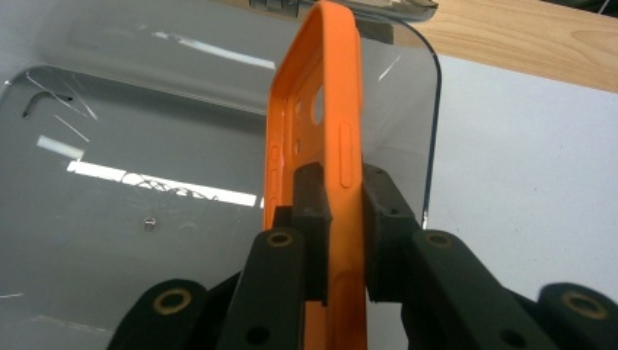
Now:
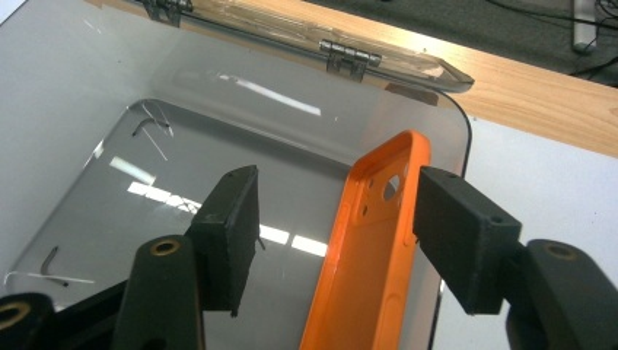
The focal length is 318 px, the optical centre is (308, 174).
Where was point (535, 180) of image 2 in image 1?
[502, 118]
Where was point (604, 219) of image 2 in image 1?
[569, 152]
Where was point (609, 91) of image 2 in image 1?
[570, 12]
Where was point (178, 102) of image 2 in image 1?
[80, 67]
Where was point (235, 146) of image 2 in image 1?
[161, 116]
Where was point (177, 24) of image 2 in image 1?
out of view
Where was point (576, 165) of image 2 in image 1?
[542, 97]
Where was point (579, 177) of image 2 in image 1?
[545, 110]
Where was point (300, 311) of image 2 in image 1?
hidden
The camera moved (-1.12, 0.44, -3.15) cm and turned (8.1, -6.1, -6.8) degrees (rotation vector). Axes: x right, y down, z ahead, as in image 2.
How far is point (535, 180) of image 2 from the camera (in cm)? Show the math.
In image 1: (502, 118)
Lens distortion: small
Corrected for the turn = (502, 118) rotated by (-8.1, 6.1, 6.8) degrees = (553, 188)
Shift in x = 553 - 535 = 18 px
Pixels from centre = 553 - 308 = 245 px
Depth = (focal length × move right - pixels from centre × move ahead) / shift = (318 × (-1.12) - 245 × (-3.15)) / 18 = (-356.16 - (-771.75)) / 18 = 415.59 / 18 = 23.1 cm
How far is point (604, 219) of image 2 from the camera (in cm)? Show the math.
In image 1: (569, 152)
Lens distortion: small
Corrected for the turn = (569, 152) rotated by (-8.1, 6.1, 6.8) degrees = (632, 234)
Shift in x = 632 - 604 = 28 px
Pixels from centre = 632 - 308 = 324 px
Depth = (focal length × move right - pixels from centre × move ahead) / shift = (318 × (-1.12) - 324 × (-3.15)) / 28 = (-356.16 - (-1020.6)) / 28 = 664.44 / 28 = 23.7 cm
